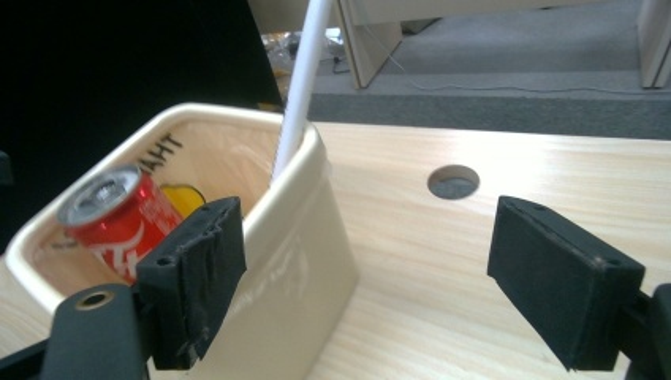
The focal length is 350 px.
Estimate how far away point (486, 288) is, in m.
0.262
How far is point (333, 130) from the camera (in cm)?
47.0
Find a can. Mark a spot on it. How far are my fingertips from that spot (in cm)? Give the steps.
Where the fingertips would meet: pixel (362, 210), depth ≈ 11.2 cm
Can: pixel (117, 216), depth ≈ 20.1 cm
Forward = object depth - fingertip depth = 20.1 - 11.2 = 8.9 cm
Right of the fingertips ≈ -13.7 cm
Down from the fingertips ≈ 0.9 cm
Total distance = √(forward² + right² + down²) = √(8.9² + (-13.7)² + 0.9²) = 16.4 cm
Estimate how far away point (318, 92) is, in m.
1.969
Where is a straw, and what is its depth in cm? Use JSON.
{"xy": [301, 106], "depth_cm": 18.9}
